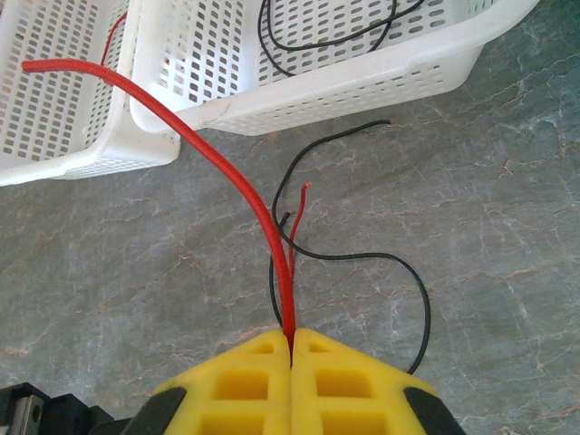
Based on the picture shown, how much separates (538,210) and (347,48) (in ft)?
0.640

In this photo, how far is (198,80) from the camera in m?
0.305

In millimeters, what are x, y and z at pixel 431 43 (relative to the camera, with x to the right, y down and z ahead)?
(64, -79, 163)

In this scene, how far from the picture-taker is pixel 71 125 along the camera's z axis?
46.8 cm

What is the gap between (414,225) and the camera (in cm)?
25.2

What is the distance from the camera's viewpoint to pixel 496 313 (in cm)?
21.7

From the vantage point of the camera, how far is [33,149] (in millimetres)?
434

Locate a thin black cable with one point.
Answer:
(420,282)

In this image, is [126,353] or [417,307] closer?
[417,307]

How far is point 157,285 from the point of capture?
0.358m

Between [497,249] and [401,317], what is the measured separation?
7.7 cm

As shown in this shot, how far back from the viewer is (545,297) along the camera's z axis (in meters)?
0.208

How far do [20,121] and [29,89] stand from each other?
0.146ft

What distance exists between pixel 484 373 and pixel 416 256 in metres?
0.082

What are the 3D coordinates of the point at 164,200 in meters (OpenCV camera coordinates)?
(-0.139, -0.015, 0.380)

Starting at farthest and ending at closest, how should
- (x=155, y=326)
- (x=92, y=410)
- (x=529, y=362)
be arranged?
1. (x=155, y=326)
2. (x=529, y=362)
3. (x=92, y=410)

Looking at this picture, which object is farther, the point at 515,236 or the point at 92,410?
the point at 515,236

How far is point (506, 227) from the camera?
22.5 centimetres
